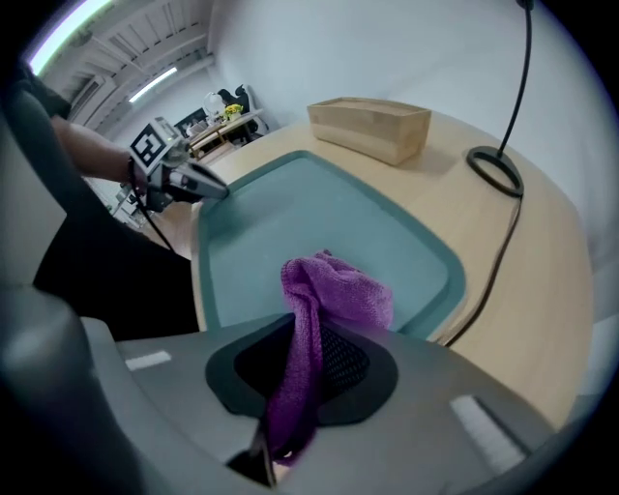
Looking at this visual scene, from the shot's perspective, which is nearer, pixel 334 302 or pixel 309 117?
pixel 334 302

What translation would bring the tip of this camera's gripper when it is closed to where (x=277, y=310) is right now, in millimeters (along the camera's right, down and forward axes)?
(-23, 11, 23)

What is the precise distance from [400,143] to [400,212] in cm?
11.4

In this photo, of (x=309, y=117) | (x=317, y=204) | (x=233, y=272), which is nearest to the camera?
(x=233, y=272)

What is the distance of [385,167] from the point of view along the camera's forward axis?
0.672 feet

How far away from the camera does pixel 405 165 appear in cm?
19.9

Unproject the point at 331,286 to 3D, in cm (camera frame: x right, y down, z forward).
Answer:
(1.6, 3.0, 9.8)

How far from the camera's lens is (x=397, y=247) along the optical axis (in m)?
0.14

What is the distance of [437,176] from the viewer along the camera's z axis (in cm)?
17.3

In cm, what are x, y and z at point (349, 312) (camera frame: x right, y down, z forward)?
(3.0, 5.0, 9.8)

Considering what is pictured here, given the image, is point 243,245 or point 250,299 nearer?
point 250,299

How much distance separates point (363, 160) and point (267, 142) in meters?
0.32

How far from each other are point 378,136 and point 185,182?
318 mm

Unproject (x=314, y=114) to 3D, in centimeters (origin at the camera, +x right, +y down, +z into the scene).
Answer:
(1.4, -28.1, 25.5)

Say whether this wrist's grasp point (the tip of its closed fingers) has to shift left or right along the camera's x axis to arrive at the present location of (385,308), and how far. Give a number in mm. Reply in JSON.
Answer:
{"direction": "right", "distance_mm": 67}

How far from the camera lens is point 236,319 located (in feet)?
0.44

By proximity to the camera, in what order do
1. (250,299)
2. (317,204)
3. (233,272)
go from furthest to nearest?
1. (317,204)
2. (233,272)
3. (250,299)

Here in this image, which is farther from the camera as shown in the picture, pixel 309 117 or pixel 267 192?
pixel 309 117

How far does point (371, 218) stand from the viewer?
15.9 centimetres

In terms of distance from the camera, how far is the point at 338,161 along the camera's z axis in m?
0.24

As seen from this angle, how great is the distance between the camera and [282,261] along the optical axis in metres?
0.16

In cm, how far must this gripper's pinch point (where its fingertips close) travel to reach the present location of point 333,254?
6.7

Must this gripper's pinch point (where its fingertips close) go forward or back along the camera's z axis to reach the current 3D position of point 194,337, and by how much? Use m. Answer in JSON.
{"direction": "back", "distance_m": 0.057}

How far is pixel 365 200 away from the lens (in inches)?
6.87

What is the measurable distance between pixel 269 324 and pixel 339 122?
0.32 metres

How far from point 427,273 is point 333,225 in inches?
4.30

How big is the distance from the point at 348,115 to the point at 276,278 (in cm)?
27.6
